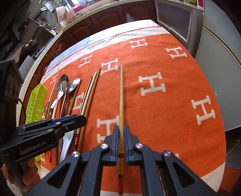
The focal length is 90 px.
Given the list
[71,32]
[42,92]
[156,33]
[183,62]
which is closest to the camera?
[183,62]

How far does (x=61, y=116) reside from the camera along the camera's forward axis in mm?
202

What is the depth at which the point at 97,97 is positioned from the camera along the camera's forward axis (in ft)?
0.614

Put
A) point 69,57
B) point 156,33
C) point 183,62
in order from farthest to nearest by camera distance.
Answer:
point 69,57
point 156,33
point 183,62

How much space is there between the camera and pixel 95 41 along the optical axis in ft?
1.019

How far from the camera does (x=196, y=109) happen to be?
117 mm

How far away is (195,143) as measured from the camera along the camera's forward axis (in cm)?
9.8

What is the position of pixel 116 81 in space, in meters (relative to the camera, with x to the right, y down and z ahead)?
(-0.009, -0.047, 0.188)

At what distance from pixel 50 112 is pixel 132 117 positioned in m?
0.241

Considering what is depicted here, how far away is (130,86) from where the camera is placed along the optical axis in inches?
6.77

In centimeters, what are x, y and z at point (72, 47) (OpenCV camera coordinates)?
(-26.9, -31.7, 39.1)

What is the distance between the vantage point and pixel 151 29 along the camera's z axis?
240 mm

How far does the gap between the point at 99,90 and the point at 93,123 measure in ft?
0.235

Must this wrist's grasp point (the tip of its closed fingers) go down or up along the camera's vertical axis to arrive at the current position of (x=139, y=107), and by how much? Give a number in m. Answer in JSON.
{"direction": "up", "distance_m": 0.030}

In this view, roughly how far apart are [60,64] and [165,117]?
45.7 centimetres

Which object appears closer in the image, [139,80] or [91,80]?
[139,80]

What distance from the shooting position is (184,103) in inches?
5.05

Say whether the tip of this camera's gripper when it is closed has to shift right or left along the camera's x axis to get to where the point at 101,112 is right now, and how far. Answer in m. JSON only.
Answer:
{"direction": "left", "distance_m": 0.038}

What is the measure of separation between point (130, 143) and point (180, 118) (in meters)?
0.095

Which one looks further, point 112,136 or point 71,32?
point 71,32

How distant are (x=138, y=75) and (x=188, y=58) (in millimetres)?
135

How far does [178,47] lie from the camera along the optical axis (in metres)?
0.175

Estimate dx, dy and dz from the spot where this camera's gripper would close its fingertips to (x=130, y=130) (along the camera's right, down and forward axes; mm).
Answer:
(14, 5, 13)

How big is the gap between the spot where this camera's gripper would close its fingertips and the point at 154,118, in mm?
55

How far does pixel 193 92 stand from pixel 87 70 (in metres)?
0.261

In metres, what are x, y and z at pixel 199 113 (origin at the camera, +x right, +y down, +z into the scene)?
(0.133, 0.016, 0.112)

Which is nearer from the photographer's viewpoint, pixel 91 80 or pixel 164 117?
pixel 164 117
